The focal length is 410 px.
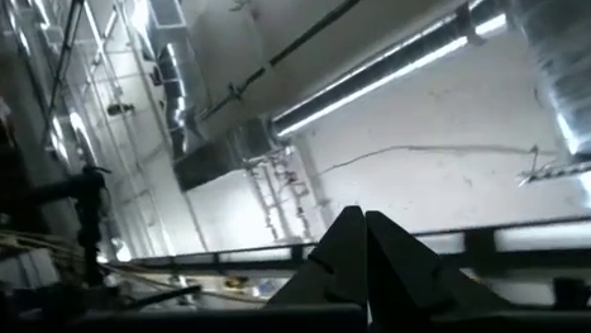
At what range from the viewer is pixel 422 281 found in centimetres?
6.8

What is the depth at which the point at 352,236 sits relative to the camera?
3.44 inches

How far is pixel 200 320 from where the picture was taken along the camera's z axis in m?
0.04

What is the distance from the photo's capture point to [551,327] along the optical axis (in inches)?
1.37

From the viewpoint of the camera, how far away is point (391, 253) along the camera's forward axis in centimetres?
7.9

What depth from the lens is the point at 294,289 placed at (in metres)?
0.07

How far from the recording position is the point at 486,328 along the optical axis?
0.138 feet

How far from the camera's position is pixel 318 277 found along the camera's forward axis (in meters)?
0.07

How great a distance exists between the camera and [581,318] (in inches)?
1.38
